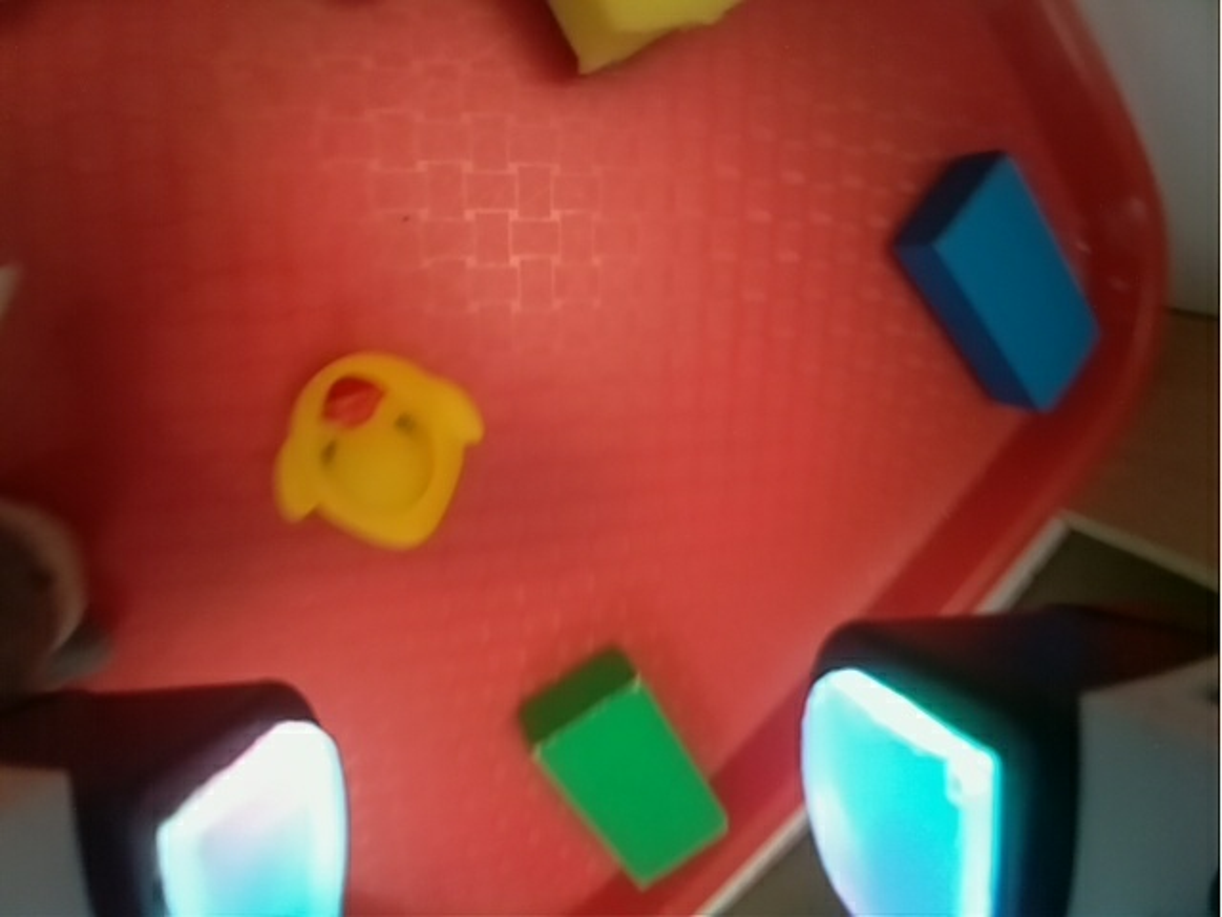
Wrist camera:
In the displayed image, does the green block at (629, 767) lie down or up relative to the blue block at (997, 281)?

Down.

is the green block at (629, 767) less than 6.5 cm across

Yes.

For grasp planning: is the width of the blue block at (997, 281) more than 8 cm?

No.

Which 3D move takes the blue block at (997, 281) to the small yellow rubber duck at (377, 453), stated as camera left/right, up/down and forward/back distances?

Left by 12.9 cm, down by 4.0 cm and back by 3.7 cm.

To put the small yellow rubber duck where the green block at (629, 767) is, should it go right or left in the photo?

Right.

